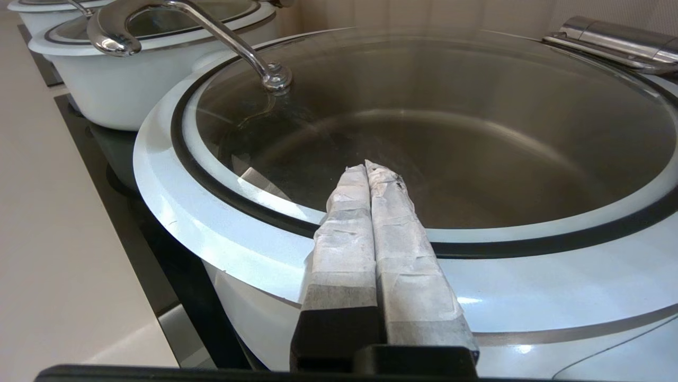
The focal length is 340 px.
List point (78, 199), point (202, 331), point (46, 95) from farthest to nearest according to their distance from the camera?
point (46, 95) > point (78, 199) > point (202, 331)

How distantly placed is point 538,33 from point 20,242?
55.0 cm

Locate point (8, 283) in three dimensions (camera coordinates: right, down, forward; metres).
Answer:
(-0.263, 0.072, 0.267)

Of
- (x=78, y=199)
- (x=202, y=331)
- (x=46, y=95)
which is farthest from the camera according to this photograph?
(x=46, y=95)

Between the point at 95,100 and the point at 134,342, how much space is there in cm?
35.6

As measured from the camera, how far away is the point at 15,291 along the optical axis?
261 mm

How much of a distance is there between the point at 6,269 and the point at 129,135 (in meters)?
0.238

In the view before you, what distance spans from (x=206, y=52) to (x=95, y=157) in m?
0.189

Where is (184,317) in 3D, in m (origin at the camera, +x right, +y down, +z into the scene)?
(-0.112, 0.089, 0.241)

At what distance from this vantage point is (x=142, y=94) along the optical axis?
0.427 meters

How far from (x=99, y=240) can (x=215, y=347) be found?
164 mm

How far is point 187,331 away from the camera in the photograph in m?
0.232

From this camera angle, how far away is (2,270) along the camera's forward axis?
0.279 meters

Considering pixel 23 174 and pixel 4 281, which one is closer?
pixel 4 281

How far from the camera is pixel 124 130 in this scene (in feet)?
1.537

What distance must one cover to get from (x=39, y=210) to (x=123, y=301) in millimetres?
182

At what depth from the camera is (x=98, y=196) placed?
356 mm

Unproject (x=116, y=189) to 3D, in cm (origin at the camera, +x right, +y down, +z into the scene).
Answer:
(-24.1, -0.4, 36.3)

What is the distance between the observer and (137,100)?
1.415 feet

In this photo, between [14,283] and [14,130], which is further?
[14,130]

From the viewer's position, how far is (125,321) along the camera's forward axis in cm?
23.6

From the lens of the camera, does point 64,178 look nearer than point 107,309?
No

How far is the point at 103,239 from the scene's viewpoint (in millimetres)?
301
